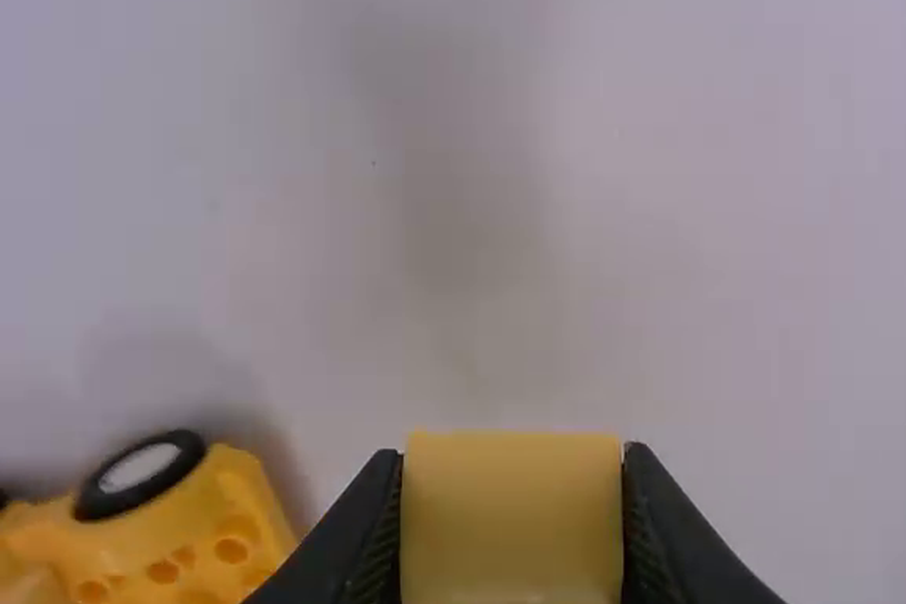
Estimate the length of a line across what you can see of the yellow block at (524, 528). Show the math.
Physical size ≈ 3.0 cm
Edges: (402, 528), (621, 528)
Size in the image = 621 - 402 = 219 px
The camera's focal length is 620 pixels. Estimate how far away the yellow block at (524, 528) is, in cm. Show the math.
Distance = focal length × physical size / size in the image = 620 × 3.0 / 219 = 8.5 cm
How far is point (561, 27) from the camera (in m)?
0.137
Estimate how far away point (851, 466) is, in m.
0.181
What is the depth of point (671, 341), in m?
0.162
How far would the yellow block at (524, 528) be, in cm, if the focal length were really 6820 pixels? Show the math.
Distance = focal length × physical size / size in the image = 6820 × 3.0 / 219 = 93.4 cm
